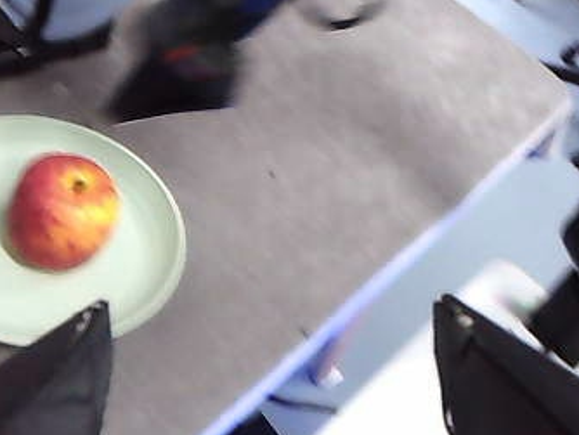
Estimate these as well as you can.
Which side should I shove the apple from, left or right, so it slides out of the frame across the closer side edge?
Answer: right
If you were moving the apple instead, would you move it right or left, as the camera sees it, to put it dead centre?
Answer: right
